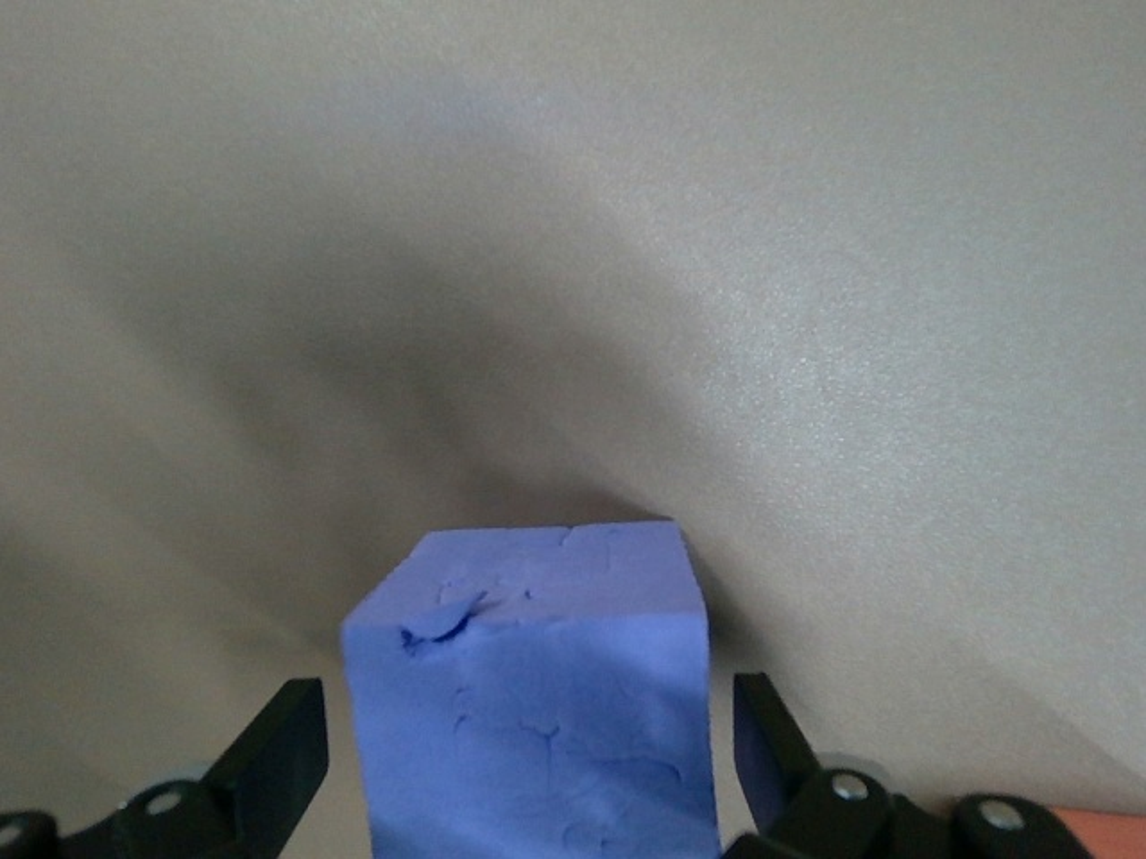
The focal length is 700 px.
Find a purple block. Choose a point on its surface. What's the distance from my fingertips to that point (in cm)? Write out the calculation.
Where the fingertips would meet: pixel (531, 684), depth: about 16.4 cm
Purple block: pixel (527, 663), depth: about 11.2 cm
Forward = object depth - fingertip depth = 11.2 - 16.4 = -5.2 cm
Right of the fingertips: about 0.3 cm
Down from the fingertips: about -2.2 cm
Distance = sqrt(forward^2 + right^2 + down^2) = sqrt((-5.2)^2 + 0.3^2 + (-2.2)^2) = 5.7 cm
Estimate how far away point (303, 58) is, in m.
0.158
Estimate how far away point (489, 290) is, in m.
0.162
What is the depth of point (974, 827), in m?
0.093
